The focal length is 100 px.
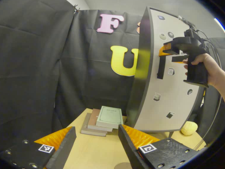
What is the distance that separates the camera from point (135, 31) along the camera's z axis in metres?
0.91

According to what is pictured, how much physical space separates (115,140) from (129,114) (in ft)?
0.76

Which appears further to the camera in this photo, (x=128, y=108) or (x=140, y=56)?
(x=128, y=108)

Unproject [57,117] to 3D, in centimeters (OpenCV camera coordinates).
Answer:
(-61.3, 44.0, 89.4)

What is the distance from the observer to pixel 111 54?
90.3 cm

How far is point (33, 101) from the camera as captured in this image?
59.2 centimetres

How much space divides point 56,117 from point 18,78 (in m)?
0.65

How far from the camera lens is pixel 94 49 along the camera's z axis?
35.05 inches

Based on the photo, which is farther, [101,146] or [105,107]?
[105,107]

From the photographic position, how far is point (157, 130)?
48.0 cm

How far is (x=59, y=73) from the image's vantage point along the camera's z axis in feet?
2.77

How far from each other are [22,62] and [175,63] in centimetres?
101.4

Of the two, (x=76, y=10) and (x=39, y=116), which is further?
(x=76, y=10)

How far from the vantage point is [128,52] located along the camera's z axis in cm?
90.7

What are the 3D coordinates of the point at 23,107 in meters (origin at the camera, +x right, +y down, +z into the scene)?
(-0.710, 0.231, 0.489)

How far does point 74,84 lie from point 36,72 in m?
0.41

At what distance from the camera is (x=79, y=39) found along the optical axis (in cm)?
86.5
